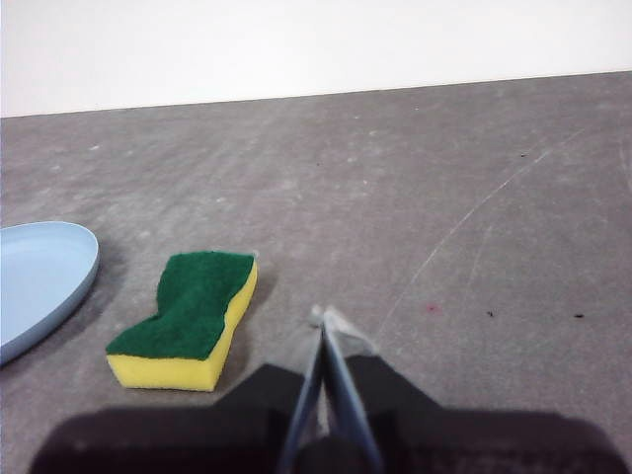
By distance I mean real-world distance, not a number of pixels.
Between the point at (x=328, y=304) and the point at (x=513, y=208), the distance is 0.194 m.
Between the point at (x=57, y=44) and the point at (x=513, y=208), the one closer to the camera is the point at (x=513, y=208).
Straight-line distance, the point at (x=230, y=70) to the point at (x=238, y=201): 0.409 m.
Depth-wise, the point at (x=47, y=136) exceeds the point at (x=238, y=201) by 0.292 m.
